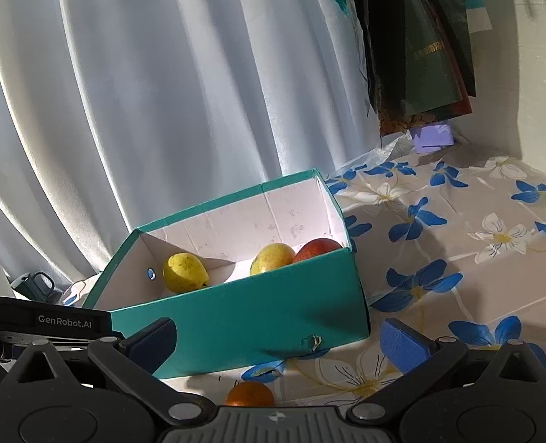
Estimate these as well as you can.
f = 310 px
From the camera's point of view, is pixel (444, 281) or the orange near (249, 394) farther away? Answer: pixel (444, 281)
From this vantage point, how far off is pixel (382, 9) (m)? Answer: 0.342 m
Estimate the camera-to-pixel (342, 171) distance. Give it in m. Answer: 0.667 m
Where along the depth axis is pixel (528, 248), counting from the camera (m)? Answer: 0.287 m
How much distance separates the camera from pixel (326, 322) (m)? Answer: 0.266 m
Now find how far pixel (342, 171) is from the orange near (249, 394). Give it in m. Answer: 0.538 m
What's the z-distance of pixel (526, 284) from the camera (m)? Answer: 0.247 m
